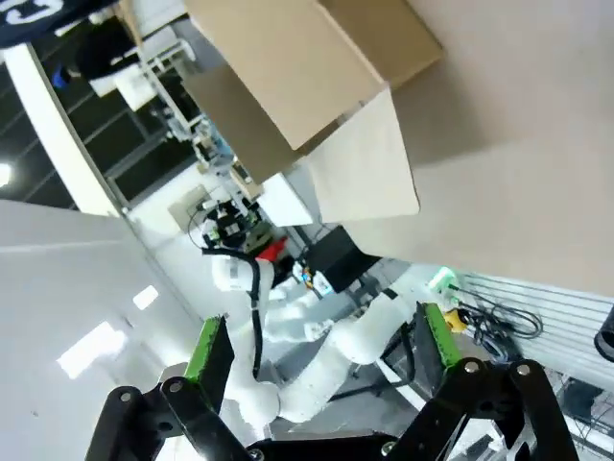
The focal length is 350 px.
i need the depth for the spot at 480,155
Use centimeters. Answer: Maybe 39.2 centimeters.
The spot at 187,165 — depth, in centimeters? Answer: Roughly 393.6 centimeters from the viewpoint.
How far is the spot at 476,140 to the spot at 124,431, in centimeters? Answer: ~43.3 centimeters
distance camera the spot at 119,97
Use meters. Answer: It's roughly 3.441 meters from the lens.
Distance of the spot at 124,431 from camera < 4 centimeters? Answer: No
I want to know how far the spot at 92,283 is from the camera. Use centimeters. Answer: 242.2 centimeters from the camera.
